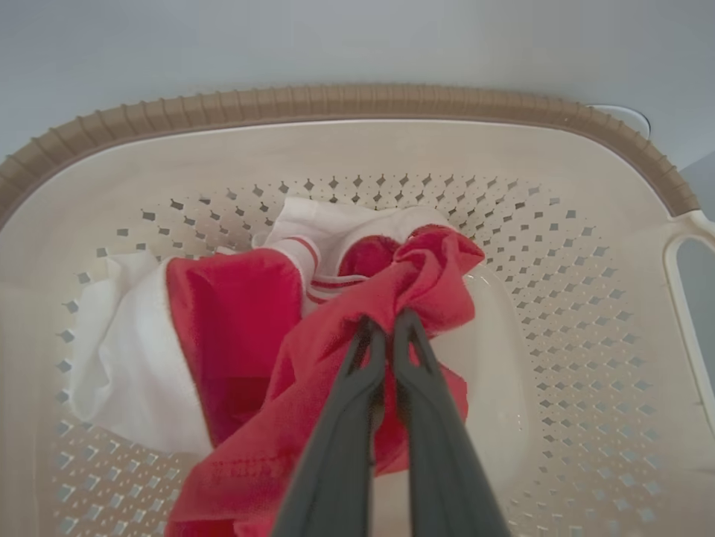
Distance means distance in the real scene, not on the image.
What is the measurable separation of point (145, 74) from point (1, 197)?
76 mm

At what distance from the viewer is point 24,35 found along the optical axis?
11.4 cm

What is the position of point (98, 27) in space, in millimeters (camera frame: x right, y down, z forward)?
(-80, -75, 114)

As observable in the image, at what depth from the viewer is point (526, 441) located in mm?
200

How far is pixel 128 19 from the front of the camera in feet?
0.367

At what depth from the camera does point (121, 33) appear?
11.6 centimetres

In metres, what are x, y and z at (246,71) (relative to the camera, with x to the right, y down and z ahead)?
(-0.041, -0.073, 0.136)

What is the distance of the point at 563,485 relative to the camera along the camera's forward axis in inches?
6.84

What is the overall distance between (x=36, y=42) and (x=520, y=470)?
280 mm

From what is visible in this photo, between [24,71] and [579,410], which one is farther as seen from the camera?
[579,410]

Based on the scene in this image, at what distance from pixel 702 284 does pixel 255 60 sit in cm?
44.4

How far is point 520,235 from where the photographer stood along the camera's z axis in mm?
194

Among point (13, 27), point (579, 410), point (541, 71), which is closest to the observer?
point (13, 27)

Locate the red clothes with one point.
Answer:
[234,321]

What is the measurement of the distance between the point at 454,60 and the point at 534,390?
174mm

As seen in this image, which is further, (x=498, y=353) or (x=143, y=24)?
(x=498, y=353)

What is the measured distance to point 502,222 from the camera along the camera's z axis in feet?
0.645

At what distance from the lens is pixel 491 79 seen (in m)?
0.144
